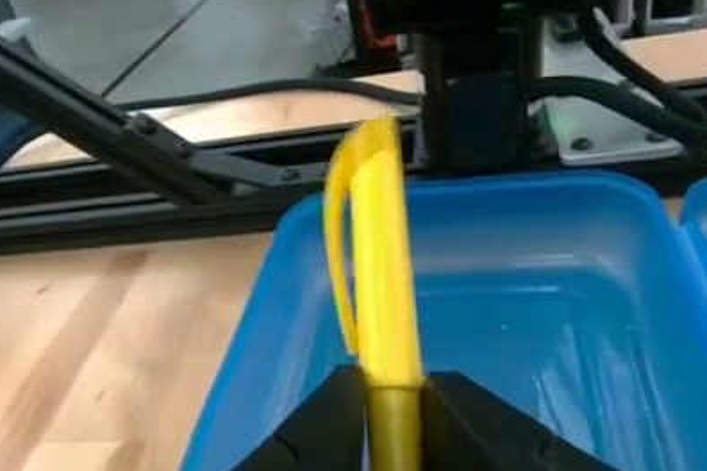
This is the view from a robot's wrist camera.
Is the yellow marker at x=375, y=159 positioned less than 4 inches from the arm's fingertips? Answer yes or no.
Yes.
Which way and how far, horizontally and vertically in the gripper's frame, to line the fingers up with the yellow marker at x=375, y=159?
Left 0.1 inches; up 1.5 inches.
